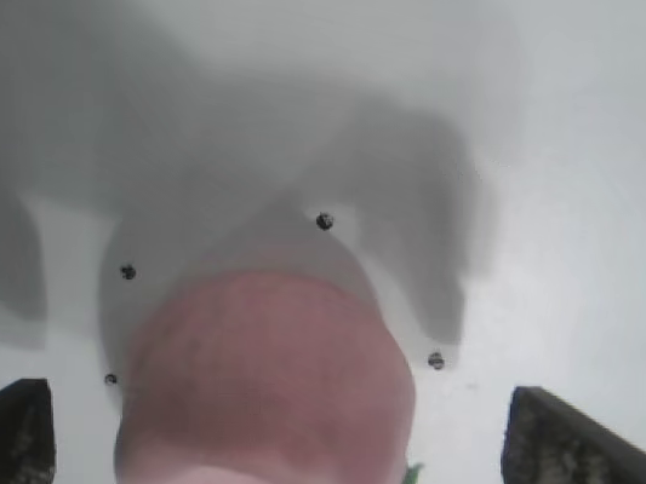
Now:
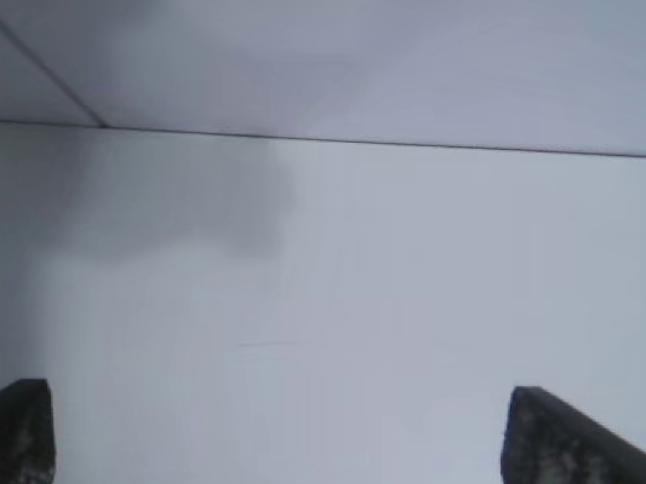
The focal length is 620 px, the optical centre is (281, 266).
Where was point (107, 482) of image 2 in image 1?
out of view
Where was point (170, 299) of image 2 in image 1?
out of view
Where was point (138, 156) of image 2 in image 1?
out of view
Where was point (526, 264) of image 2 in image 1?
out of view
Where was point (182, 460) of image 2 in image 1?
out of view
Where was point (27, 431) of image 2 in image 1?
on the gripper
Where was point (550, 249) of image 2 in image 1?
out of view
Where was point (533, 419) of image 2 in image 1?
on the gripper
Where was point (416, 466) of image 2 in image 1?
out of view
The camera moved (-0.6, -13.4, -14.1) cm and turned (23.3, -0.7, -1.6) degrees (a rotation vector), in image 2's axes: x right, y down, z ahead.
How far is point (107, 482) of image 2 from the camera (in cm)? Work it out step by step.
Same point in image 1: out of view, so can't triangulate
Depth by eye ≈ 29.6 cm
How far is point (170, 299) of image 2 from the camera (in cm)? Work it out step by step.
Same point in image 1: out of view, so can't triangulate
Depth by eye ≈ 30.6 cm
